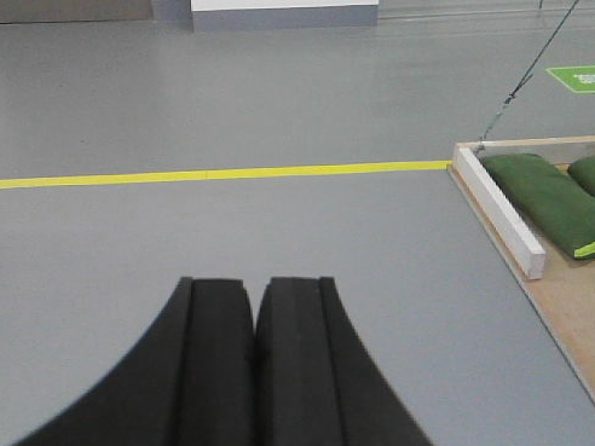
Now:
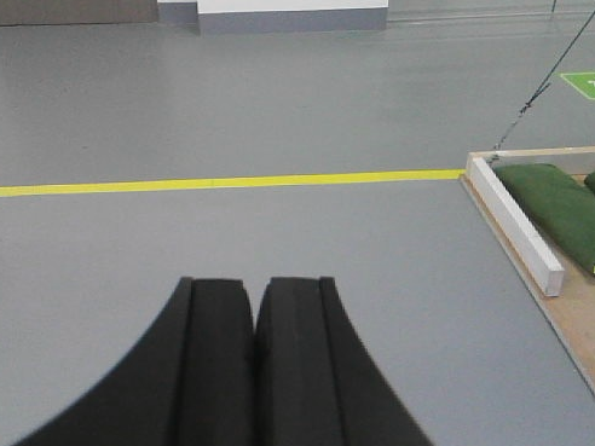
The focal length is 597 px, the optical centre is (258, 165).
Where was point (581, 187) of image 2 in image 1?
[563, 176]
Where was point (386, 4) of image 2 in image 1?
[376, 1]
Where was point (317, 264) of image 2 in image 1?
[310, 252]
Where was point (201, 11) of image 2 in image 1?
[194, 8]
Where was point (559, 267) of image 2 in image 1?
[541, 251]
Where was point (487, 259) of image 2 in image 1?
[473, 244]
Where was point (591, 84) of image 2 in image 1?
[576, 77]
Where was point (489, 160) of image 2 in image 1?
[475, 150]
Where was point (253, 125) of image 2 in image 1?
[246, 118]
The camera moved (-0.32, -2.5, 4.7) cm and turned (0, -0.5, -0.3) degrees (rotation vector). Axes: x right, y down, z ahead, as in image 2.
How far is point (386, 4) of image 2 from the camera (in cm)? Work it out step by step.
Same point in image 1: (376, 1)
Lens distortion: small
With the camera's turn undone = (376, 1) rotated by (0, 0.5, 0.3) degrees = (382, 1)
Parallax in x = 382 − 386 = -4 px, too small to triangulate
Depth ≈ 299.8 cm
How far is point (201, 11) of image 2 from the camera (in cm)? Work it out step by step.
Same point in image 1: (194, 8)
Lens distortion: small
With the camera's turn undone = (194, 8) rotated by (0, 0.5, 0.3) degrees = (200, 8)
Parallax in y = 8 − 11 = -3 px, too small to triangulate
Depth ≈ 300.1 cm
